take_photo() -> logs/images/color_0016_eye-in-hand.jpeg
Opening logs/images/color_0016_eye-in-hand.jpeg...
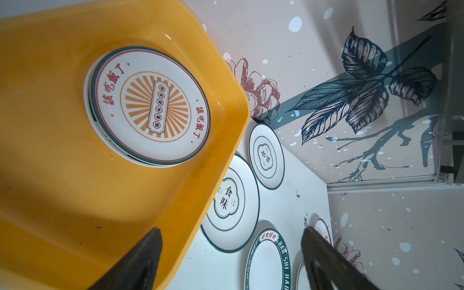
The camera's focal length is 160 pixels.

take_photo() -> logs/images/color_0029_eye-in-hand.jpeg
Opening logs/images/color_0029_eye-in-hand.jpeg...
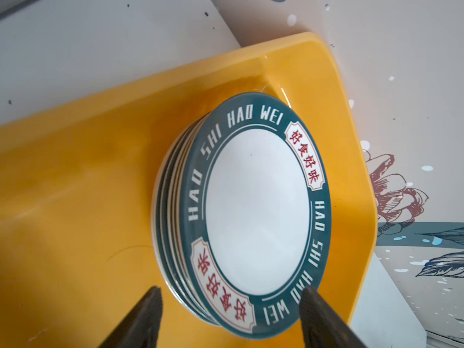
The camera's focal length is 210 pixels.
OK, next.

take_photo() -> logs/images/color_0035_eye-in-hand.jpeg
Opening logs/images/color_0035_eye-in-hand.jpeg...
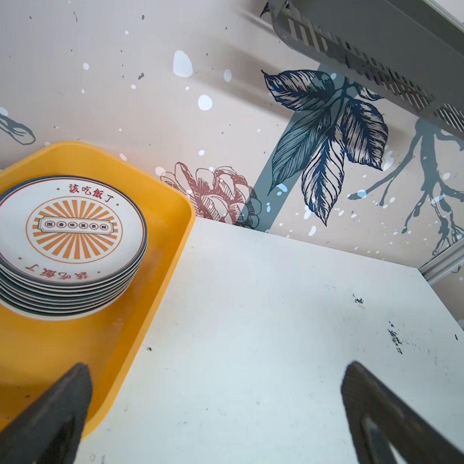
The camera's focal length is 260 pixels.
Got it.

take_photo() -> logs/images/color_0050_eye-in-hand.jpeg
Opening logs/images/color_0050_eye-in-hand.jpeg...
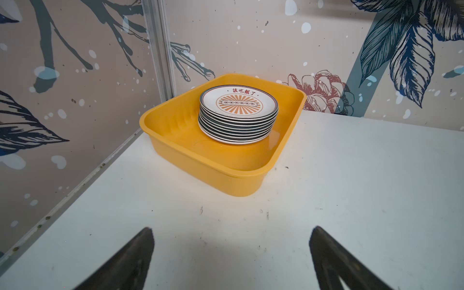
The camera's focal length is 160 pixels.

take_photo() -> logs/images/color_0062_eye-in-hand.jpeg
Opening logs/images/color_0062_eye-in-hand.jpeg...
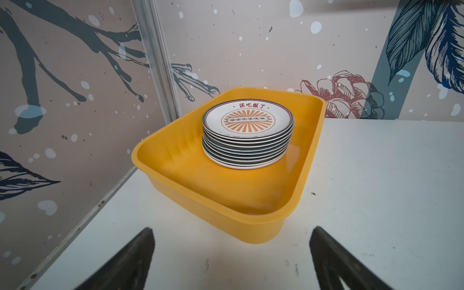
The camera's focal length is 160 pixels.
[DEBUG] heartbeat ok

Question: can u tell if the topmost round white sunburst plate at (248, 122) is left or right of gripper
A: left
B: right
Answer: B

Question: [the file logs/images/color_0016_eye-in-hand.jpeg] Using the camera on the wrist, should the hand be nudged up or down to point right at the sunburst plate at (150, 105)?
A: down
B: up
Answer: B

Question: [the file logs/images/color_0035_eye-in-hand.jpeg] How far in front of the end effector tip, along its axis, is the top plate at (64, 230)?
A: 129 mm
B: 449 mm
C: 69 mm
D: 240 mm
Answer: D

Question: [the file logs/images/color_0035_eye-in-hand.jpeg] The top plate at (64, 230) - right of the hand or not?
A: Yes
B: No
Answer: B

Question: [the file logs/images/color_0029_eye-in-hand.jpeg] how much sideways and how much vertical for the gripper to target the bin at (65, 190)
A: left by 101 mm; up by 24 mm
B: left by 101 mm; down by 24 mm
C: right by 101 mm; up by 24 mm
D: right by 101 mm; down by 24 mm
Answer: A

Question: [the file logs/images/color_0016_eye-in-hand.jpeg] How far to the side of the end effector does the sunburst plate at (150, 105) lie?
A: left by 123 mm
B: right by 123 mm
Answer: A

